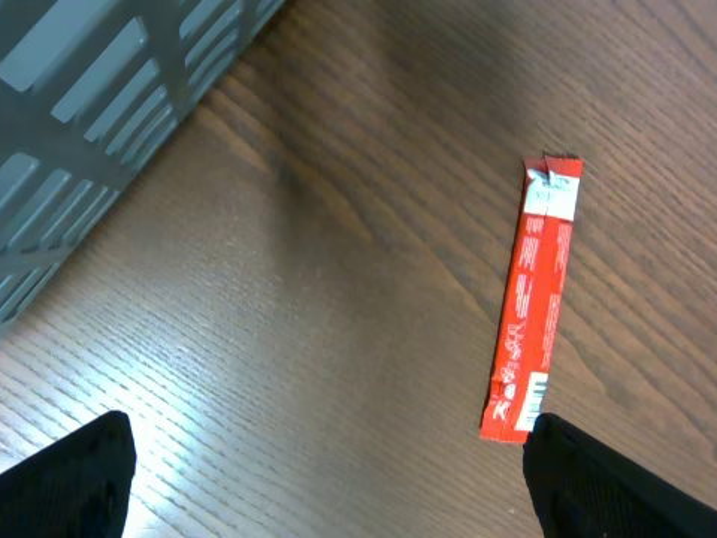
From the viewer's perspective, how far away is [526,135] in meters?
0.274

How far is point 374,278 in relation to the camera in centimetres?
25.7

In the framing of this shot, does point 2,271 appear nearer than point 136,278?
Yes

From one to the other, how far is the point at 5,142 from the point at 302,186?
165mm

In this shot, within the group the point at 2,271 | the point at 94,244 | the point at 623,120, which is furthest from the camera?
the point at 623,120

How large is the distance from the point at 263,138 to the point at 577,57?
183 mm

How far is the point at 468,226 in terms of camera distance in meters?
0.267

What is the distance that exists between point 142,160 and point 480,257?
0.178m

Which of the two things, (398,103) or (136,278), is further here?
(398,103)

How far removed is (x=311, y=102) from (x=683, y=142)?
219 mm

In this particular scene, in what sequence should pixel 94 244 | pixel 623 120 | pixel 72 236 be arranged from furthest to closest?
1. pixel 623 120
2. pixel 94 244
3. pixel 72 236

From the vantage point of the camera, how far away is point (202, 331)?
0.239 meters

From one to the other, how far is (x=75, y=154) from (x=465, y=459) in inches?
9.33

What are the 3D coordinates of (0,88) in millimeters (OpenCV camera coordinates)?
(-60, -30, 76)

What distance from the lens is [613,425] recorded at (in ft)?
0.938

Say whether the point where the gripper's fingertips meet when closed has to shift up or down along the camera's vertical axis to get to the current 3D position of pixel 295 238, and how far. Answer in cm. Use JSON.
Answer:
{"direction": "up", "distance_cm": 4.9}

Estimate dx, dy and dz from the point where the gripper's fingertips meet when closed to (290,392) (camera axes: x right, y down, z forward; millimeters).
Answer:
(-28, 30, 153)

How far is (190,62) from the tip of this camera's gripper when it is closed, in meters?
0.139

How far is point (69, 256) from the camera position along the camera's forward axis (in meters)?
0.224

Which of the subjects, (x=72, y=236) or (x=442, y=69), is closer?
(x=72, y=236)

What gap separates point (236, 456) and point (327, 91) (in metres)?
0.193

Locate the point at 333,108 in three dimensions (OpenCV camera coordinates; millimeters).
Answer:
(-13, -84, 252)

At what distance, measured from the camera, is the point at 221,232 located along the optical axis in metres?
0.241

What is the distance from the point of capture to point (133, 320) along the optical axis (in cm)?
23.2

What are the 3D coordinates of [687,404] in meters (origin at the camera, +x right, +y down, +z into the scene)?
(0.193, 0.079, 0.296)

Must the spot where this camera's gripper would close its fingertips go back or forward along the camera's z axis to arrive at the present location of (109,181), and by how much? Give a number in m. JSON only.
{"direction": "forward", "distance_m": 0.088}

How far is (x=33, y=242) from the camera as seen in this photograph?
0.151 meters
